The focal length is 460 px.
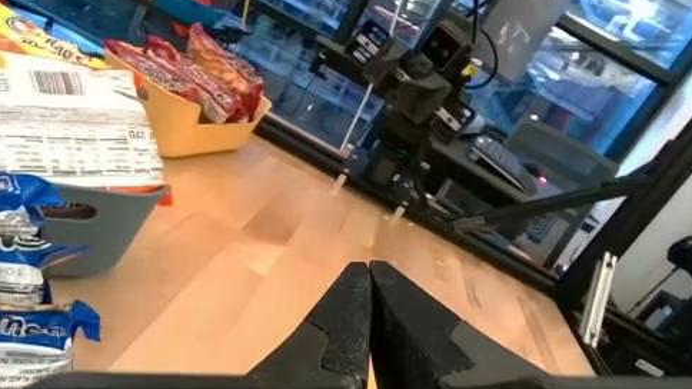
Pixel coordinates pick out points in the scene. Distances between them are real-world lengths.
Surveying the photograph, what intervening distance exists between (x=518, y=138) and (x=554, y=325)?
1.687 m

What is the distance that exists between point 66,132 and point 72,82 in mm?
39

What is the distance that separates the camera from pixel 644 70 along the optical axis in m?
3.533

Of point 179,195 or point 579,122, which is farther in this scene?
point 579,122

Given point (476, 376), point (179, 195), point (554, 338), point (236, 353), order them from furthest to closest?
1. point (554, 338)
2. point (179, 195)
3. point (236, 353)
4. point (476, 376)

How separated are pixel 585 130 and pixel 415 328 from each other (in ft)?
13.419

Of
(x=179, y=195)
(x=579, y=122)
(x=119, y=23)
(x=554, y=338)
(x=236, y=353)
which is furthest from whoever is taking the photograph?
(x=579, y=122)

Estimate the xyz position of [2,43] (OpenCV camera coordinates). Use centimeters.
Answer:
(-25.4, -11.2, 32.6)

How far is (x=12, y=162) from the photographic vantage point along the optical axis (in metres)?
0.248

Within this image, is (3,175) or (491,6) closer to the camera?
(3,175)

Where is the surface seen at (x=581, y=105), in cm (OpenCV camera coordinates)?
(180.6, -68.9, 365.1)

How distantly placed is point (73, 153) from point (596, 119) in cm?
401.5

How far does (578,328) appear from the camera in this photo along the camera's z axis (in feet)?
2.354

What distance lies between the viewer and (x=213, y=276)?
38.2 centimetres

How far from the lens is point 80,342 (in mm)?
263

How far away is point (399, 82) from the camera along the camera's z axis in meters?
0.568

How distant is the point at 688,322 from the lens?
81.7 centimetres

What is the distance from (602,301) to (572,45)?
11.135 feet

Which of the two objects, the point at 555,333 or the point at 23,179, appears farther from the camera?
the point at 555,333

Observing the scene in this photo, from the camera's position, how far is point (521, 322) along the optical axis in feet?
2.078

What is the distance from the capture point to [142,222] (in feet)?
1.009

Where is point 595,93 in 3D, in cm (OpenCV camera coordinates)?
(189.7, -76.9, 361.7)

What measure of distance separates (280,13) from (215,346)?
352.2cm
